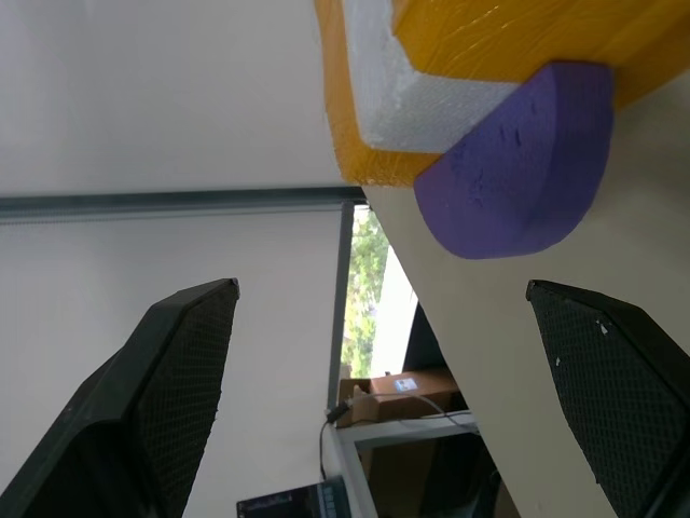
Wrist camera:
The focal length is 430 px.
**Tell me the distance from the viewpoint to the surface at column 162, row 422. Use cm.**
6.3 centimeters

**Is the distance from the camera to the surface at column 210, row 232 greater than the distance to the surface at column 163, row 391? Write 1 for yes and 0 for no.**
1

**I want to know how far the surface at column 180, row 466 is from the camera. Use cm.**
6.8 centimeters

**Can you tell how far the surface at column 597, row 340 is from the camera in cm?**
7.5 centimeters

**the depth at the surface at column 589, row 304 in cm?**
7.9 centimeters

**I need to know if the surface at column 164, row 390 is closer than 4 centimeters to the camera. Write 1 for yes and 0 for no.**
0

